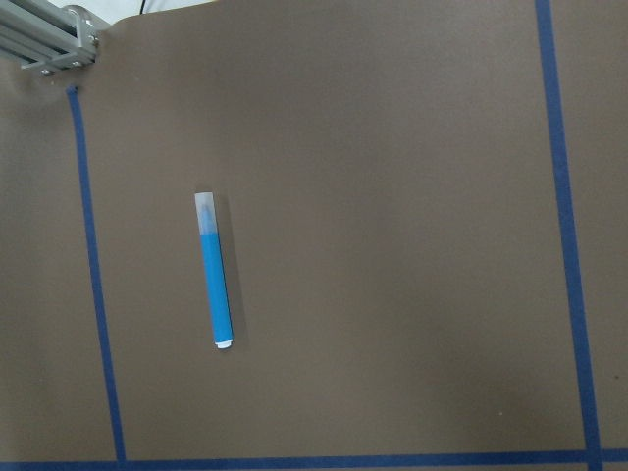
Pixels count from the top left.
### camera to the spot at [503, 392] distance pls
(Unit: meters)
about 0.343 m

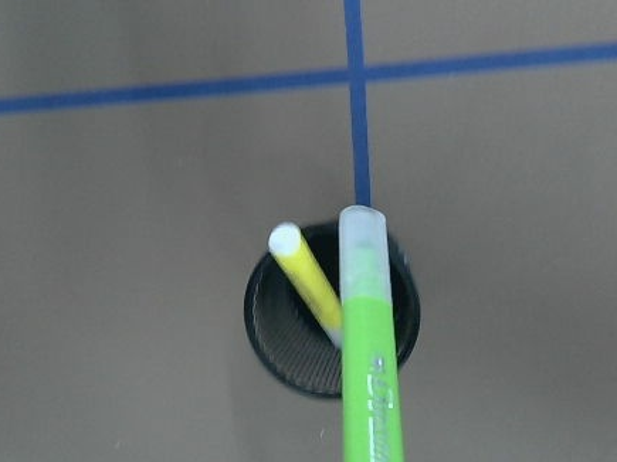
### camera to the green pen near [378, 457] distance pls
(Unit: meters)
about 0.173 m

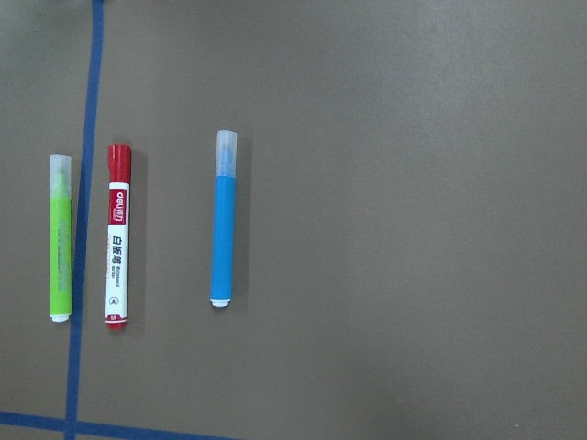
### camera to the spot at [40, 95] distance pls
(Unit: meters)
about 0.360 m

